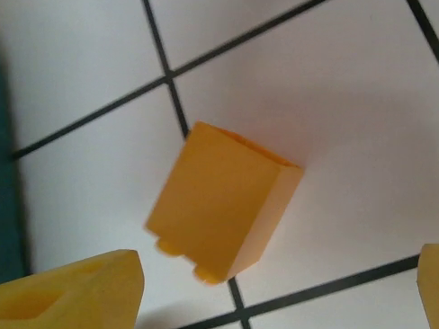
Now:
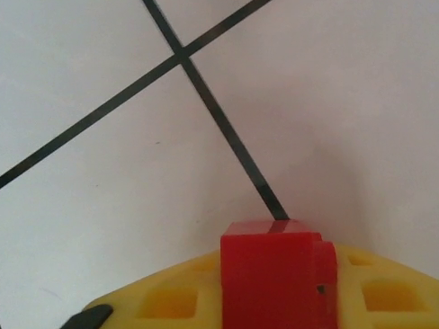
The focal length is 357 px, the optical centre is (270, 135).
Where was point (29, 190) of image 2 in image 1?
out of view
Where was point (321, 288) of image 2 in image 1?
on the gripper
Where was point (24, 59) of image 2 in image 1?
out of view
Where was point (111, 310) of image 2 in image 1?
on the gripper
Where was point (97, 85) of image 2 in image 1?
out of view
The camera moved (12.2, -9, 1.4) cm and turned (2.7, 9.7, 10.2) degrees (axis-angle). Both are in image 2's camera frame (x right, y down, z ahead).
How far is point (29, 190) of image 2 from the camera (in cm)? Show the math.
Same point in image 1: out of view, so can't triangulate
Estimated depth ≈ 12.0 cm
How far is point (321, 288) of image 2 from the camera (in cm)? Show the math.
Same point in image 1: it moves with the camera, so can't triangulate
Estimated depth ≈ 7.1 cm
